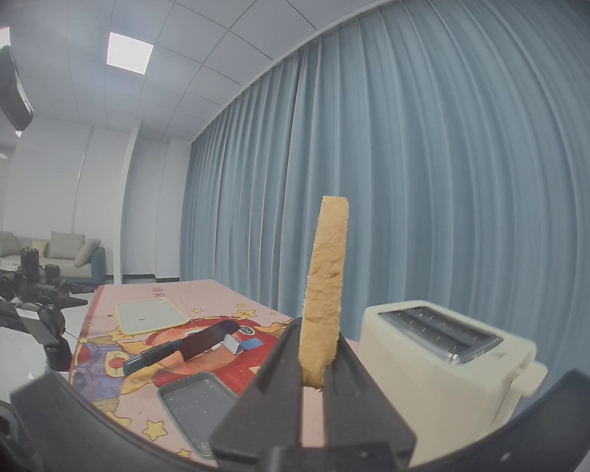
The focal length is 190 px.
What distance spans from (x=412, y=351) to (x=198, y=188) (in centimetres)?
333.4

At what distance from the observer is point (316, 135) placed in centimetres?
117.2

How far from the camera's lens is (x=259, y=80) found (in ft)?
6.029

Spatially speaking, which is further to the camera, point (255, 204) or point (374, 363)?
point (255, 204)

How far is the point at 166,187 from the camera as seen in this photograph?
3362 millimetres

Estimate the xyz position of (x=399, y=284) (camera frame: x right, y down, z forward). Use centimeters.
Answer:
(48.4, 23.5, 79.3)

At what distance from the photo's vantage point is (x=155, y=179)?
332.1cm

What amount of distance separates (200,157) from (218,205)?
1.433m

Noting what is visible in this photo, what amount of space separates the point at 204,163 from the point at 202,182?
32.6cm

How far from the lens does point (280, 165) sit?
1401 mm

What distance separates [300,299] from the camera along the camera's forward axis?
1.260 meters

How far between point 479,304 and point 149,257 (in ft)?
15.028

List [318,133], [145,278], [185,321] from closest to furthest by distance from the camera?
[185,321]
[318,133]
[145,278]

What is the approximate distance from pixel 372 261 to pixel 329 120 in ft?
3.174

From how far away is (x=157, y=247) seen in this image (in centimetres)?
330.7

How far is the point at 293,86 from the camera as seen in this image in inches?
54.35

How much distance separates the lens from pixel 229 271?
6.378 feet

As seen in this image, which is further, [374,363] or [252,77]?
[252,77]

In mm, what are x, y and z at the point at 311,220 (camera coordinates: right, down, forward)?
(106, -96, 1189)

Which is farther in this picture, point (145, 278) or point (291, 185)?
point (145, 278)

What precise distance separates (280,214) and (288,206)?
101 mm

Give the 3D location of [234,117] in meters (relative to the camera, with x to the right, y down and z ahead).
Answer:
(-0.831, -1.540, 2.183)

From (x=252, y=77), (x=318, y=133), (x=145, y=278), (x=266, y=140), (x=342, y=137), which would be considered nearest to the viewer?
(x=342, y=137)
